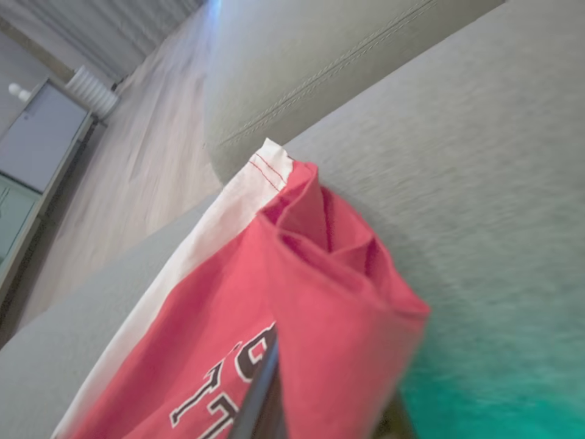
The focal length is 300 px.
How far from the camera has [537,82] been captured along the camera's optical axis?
4.55 inches

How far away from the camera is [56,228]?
2017 mm

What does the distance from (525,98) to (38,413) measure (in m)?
0.357

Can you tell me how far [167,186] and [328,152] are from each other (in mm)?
1243

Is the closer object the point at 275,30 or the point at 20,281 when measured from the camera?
the point at 275,30

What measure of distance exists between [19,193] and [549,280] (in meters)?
2.439

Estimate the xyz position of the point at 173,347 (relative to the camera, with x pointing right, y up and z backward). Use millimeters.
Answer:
(-51, -56, -130)

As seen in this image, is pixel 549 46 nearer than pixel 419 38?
Yes

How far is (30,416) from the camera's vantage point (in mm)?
225

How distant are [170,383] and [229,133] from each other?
0.306 metres

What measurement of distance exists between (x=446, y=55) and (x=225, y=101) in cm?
28.7

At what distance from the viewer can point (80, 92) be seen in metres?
2.688

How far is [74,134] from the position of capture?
234.2cm

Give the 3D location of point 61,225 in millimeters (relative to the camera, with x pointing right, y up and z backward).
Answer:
(-1443, -44, -1990)

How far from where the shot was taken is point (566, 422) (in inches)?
2.31

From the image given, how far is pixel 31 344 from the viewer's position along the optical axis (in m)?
0.320

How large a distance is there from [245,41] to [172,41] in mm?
2948

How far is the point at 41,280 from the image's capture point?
5.589 feet

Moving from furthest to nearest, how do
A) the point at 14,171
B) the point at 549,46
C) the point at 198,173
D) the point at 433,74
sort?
the point at 14,171, the point at 198,173, the point at 433,74, the point at 549,46

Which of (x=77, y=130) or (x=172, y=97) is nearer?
(x=172, y=97)

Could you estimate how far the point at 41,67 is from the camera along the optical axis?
2.648 m

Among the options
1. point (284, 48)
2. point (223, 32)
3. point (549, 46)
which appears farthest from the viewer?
point (223, 32)

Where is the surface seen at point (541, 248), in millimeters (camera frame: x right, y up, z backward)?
(74, -8, -81)
